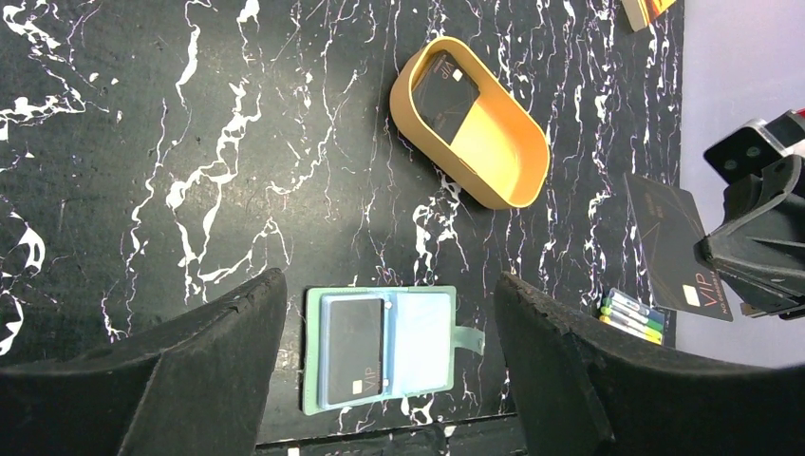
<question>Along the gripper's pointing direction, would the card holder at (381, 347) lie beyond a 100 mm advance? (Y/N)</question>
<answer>N.</answer>
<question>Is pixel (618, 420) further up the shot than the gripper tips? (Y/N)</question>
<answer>N.</answer>
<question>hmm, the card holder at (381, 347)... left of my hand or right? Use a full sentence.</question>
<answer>To line up with the card holder at (381, 347), the gripper must shift left.</answer>
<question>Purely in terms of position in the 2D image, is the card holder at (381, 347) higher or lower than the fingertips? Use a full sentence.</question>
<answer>The card holder at (381, 347) is lower in the 2D image.</answer>
